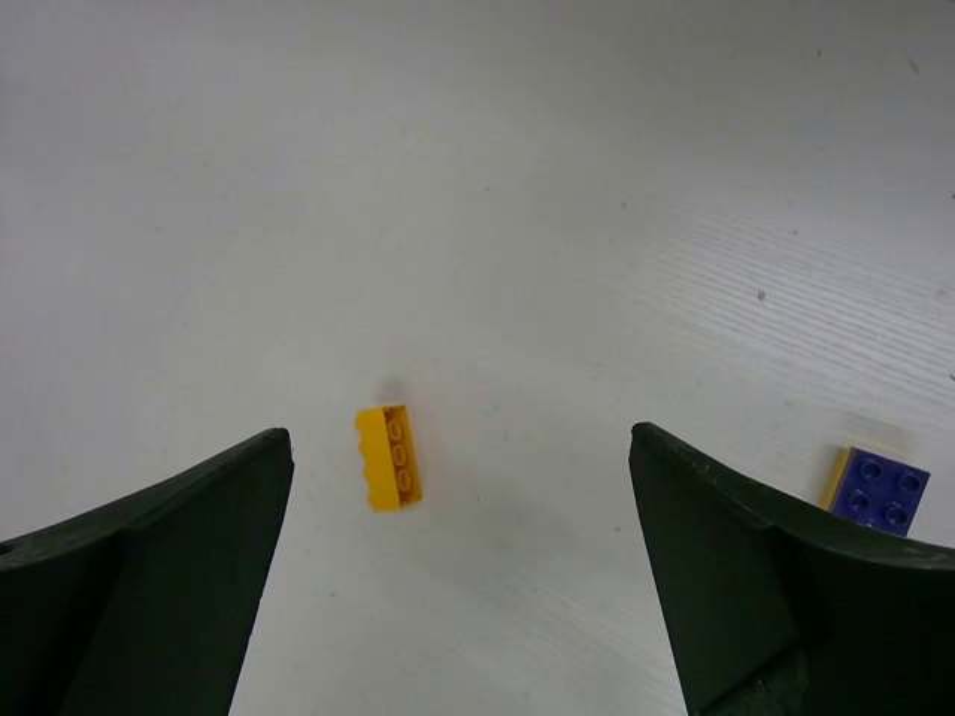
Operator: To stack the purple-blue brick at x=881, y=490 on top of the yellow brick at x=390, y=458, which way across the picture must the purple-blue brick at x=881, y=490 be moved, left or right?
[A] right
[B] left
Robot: [B]
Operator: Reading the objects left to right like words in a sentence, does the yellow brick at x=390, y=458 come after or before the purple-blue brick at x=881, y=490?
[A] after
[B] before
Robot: [B]
